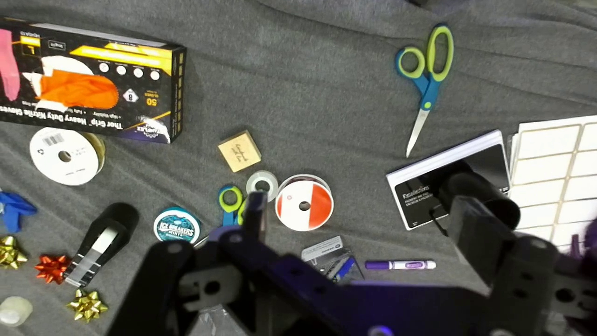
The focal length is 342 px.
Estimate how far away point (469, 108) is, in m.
0.55
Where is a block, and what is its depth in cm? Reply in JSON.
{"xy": [240, 151], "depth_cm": 53.0}
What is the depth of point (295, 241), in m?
0.64
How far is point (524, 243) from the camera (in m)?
0.12
